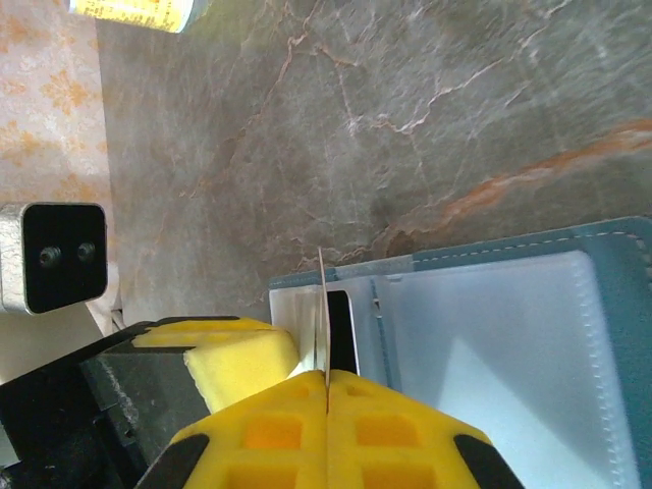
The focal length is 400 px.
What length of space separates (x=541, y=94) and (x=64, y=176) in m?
0.635

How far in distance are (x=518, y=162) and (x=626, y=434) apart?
6.2cm

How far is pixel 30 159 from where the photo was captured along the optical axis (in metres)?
0.533

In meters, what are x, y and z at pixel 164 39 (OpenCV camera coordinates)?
(-0.122, -0.149, 0.291)

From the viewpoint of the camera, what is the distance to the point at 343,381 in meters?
0.084

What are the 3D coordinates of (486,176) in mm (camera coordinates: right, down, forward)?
(40, -17, 103)

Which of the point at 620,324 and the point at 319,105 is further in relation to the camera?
the point at 319,105

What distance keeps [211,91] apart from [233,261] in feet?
0.332

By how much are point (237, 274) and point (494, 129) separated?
6.63 inches

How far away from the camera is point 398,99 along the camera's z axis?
0.404ft

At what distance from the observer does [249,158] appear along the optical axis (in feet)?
0.673

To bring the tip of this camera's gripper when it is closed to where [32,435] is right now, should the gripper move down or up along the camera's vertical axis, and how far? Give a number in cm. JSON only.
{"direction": "down", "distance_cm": 2.8}

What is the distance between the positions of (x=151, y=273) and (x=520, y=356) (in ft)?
1.230

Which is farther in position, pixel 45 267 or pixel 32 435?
pixel 45 267

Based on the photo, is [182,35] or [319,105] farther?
[182,35]

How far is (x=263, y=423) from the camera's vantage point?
0.071 meters

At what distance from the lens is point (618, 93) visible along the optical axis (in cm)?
7.8

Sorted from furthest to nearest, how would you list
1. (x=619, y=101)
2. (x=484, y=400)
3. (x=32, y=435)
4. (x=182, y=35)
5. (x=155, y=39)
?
(x=155, y=39) > (x=182, y=35) > (x=32, y=435) > (x=484, y=400) > (x=619, y=101)

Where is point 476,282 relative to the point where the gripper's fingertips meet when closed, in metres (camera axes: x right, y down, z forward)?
(0.038, -0.024, 0.012)

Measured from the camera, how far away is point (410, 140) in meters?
0.121

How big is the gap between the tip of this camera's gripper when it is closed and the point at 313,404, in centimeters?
2.1

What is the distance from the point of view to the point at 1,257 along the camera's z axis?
14.4 centimetres

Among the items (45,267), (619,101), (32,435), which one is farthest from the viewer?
(45,267)

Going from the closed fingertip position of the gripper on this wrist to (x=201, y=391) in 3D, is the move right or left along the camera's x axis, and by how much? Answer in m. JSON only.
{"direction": "left", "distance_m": 0.044}

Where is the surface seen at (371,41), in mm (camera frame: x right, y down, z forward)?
(13, -65, 129)

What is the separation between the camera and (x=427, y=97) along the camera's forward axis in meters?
0.114

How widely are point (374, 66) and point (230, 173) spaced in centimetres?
11.9
